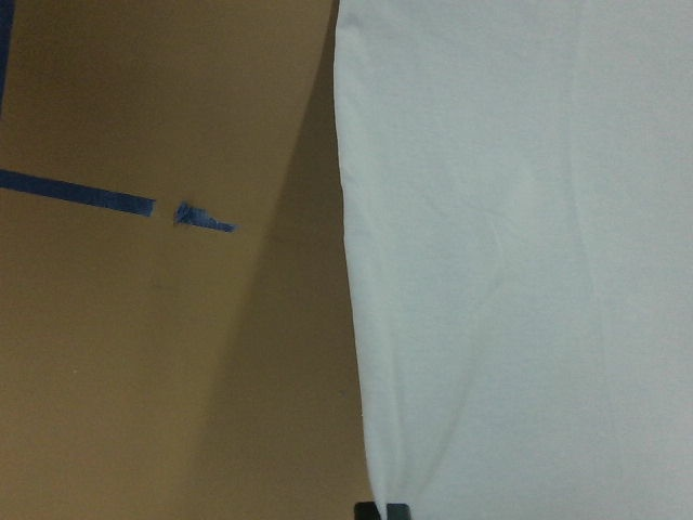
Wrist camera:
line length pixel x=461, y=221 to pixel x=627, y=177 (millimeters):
106
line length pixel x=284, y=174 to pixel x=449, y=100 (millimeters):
104
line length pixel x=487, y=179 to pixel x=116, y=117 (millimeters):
213
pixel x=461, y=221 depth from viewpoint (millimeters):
291
